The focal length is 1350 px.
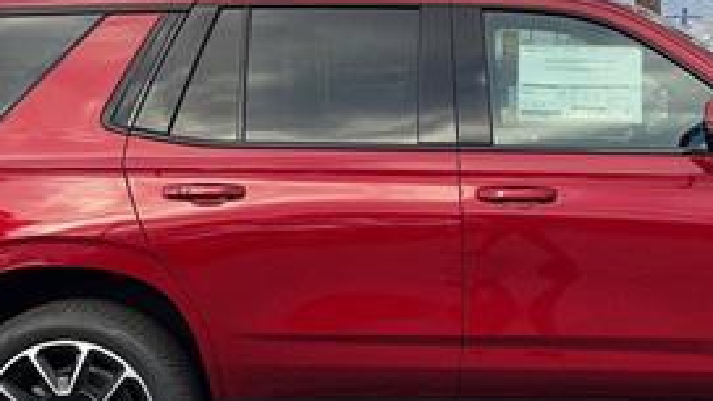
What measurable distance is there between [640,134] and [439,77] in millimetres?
687

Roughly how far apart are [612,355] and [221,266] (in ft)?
4.21

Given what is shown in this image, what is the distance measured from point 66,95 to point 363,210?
1.08 metres

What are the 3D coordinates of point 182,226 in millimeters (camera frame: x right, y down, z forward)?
(-554, 85, 4372)

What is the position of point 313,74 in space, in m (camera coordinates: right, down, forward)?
(-0.14, -0.42, 4.51)

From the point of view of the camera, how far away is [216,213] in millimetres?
4357

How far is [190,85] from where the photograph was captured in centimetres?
453

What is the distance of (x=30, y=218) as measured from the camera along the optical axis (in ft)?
14.5

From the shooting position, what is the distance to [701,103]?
4.34 metres

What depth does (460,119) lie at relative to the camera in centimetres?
438

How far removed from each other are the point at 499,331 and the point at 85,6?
1.77 m

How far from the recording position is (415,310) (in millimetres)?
4310

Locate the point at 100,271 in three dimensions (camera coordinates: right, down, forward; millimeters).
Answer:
(-828, 232, 4468)

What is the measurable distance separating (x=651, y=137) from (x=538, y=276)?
0.59 meters

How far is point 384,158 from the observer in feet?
14.3

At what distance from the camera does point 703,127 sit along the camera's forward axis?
4.23 meters

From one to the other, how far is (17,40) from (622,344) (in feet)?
7.40

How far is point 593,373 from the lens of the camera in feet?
14.1
